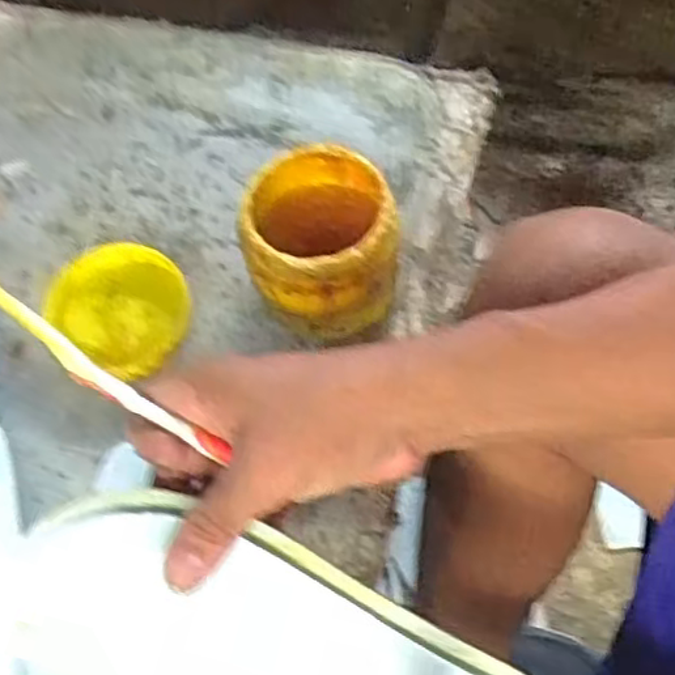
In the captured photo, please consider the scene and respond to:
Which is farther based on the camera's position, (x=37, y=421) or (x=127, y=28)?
(x=127, y=28)

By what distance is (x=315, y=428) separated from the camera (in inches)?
12.96

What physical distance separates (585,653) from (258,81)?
0.653m

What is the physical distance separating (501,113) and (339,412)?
3.079ft

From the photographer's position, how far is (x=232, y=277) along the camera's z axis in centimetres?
57.1

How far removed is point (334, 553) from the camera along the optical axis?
1.584 feet

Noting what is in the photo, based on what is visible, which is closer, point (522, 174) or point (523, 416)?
point (523, 416)

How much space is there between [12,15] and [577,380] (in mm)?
590

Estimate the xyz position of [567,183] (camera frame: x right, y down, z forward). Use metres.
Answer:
(0.329, -0.219, 1.158)

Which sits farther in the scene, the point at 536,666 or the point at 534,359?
the point at 536,666

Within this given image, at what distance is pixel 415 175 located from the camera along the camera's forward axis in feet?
1.948

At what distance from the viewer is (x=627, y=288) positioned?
356mm

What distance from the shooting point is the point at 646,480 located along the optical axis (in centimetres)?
42.8

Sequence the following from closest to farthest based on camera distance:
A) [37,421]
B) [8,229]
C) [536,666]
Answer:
[37,421] < [8,229] < [536,666]

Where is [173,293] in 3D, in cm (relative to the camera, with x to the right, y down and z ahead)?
(-11.0, -2.9, 55.9)

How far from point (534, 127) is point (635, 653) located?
84.7 cm

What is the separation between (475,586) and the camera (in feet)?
1.703

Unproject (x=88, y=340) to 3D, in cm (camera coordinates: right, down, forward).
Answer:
(-16.3, 0.3, 54.6)

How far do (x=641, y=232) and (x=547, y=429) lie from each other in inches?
5.35

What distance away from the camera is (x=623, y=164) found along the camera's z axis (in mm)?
1155

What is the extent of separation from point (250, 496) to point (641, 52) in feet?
3.731

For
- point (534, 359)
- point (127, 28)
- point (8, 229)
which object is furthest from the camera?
point (127, 28)

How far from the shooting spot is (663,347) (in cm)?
34.1
